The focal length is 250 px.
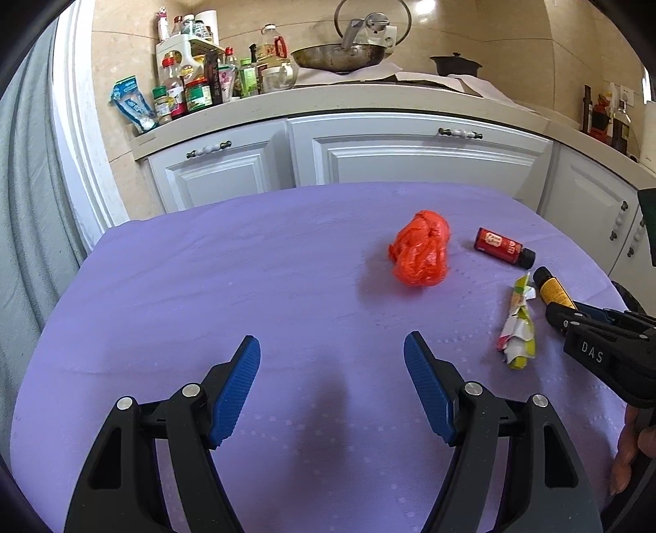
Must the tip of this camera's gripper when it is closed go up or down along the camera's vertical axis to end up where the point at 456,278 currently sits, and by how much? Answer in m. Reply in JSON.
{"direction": "up", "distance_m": 0.032}

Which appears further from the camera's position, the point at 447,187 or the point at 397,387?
the point at 447,187

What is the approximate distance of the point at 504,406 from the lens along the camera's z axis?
2.52 inches

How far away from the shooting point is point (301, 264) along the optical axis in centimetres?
23.8

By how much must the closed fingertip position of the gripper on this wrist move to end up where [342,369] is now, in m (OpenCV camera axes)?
(0.008, 0.025, 0.023)

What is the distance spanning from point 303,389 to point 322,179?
495mm

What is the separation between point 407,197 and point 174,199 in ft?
1.94

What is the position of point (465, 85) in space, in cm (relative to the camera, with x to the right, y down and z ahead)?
(38.0, -53.6, 48.1)

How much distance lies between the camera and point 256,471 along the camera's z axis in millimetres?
103

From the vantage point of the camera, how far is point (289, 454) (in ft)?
0.37

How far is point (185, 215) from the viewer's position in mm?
344

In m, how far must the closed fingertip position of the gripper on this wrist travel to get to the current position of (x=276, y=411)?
0.06

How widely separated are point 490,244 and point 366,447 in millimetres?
219

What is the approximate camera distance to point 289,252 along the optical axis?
253 mm

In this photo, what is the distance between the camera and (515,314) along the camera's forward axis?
15.1 centimetres

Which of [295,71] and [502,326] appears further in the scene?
[295,71]

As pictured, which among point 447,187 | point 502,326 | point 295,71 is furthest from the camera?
point 295,71

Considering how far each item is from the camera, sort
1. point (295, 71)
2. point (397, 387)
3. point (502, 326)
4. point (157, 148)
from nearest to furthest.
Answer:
point (397, 387)
point (502, 326)
point (157, 148)
point (295, 71)

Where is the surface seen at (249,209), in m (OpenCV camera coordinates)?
(-0.117, -0.093, 0.336)

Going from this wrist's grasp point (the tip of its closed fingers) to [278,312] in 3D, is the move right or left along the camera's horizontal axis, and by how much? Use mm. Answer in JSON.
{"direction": "left", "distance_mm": 42}

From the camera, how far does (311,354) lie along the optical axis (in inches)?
6.42

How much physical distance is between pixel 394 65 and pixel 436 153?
271 millimetres

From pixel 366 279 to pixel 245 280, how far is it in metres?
0.11

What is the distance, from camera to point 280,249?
25.9cm

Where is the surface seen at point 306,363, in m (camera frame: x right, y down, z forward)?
(-0.016, 0.058, 0.158)

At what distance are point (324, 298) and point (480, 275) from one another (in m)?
0.15

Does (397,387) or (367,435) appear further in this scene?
(397,387)
